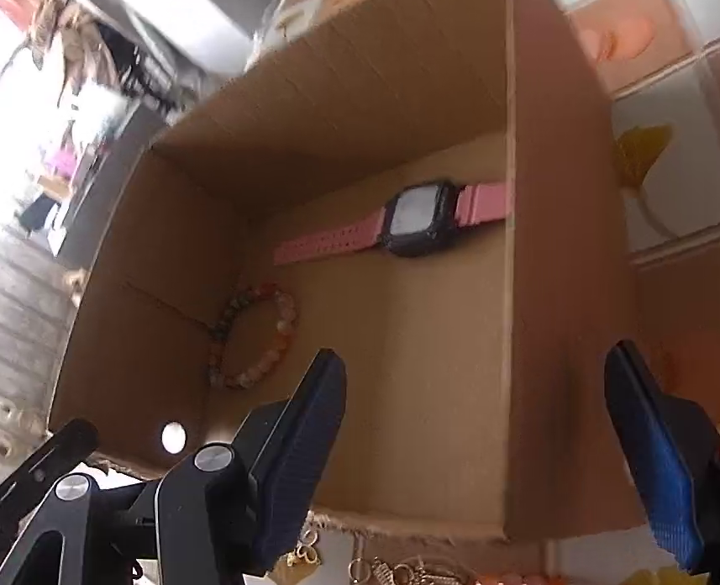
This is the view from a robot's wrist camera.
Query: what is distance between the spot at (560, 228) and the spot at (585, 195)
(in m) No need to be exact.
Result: 0.04 metres
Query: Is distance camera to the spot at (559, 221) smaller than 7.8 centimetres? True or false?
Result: false
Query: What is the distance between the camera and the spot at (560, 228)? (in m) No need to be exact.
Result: 0.13 metres
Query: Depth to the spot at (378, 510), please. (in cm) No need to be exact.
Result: 23 centimetres
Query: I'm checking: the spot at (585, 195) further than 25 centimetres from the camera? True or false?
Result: false
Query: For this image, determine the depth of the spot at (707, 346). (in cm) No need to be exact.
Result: 16 centimetres
